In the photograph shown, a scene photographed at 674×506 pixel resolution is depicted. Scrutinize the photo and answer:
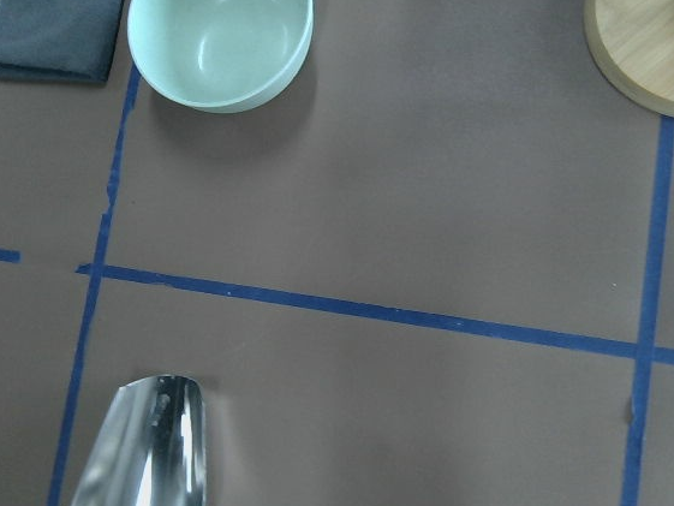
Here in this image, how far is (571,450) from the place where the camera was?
35.7cm

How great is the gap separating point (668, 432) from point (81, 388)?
0.417 m

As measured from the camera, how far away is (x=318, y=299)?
1.320 feet

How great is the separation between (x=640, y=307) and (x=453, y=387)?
0.435 ft

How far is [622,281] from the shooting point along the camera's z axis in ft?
1.196

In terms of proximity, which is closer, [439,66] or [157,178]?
[439,66]

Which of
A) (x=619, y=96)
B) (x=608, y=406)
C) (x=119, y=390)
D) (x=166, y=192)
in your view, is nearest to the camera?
(x=608, y=406)

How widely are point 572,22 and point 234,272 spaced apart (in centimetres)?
30.2

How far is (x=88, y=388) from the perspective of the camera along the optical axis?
1.411 ft

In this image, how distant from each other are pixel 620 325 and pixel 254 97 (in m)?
0.285

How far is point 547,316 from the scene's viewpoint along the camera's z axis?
371 millimetres

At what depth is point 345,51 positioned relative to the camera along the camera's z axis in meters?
0.423

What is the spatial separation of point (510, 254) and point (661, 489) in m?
0.175

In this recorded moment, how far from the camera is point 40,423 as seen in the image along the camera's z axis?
43.4cm

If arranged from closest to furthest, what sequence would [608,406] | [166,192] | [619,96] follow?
[608,406] < [619,96] < [166,192]

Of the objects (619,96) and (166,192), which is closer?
(619,96)

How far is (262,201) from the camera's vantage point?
421 mm

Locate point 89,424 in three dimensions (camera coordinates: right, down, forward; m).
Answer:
(-0.190, 0.132, 0.426)

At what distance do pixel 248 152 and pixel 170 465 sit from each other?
0.236 meters

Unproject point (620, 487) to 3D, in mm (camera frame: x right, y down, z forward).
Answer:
(180, 149, 349)

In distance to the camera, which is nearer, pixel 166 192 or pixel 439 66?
pixel 439 66

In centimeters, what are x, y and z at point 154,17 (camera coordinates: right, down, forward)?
(-13.5, -17.4, 41.3)

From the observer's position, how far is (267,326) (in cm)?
40.8
